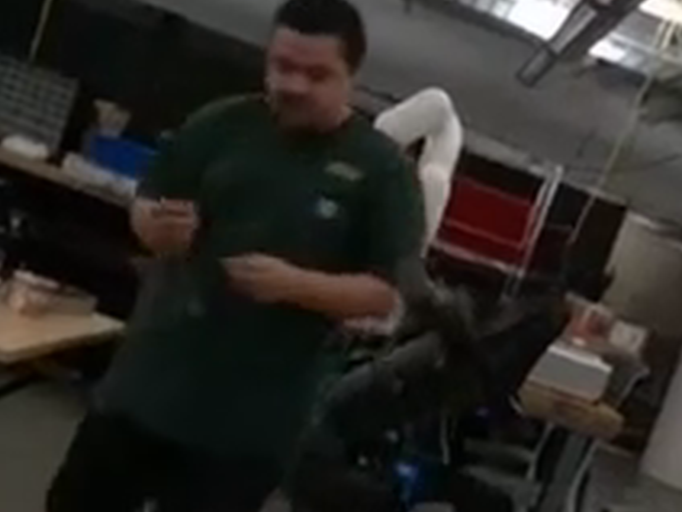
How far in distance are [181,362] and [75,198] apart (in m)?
2.618

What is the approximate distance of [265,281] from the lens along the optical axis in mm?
1790

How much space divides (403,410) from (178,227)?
1.105 meters

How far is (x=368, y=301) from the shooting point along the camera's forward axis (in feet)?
5.936

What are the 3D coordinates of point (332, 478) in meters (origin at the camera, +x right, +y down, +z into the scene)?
(-0.006, 0.178, 0.829)

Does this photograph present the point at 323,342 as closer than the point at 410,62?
Yes

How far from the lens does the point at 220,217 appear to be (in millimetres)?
1843

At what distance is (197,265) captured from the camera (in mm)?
1842

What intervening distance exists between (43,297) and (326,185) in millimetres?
1065

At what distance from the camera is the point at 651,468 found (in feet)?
15.947

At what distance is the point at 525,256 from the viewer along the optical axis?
4.491 m

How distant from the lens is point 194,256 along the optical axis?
72.79 inches

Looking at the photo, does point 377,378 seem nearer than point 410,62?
Yes

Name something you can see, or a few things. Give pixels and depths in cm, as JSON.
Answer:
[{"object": "person", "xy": [233, 278], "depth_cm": 181.2}]

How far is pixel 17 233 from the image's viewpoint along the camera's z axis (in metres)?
2.531

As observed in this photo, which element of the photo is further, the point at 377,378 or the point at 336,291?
the point at 336,291

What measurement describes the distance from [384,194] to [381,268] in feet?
0.426

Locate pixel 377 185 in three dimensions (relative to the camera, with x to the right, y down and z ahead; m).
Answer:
(0.069, -0.120, 1.863)
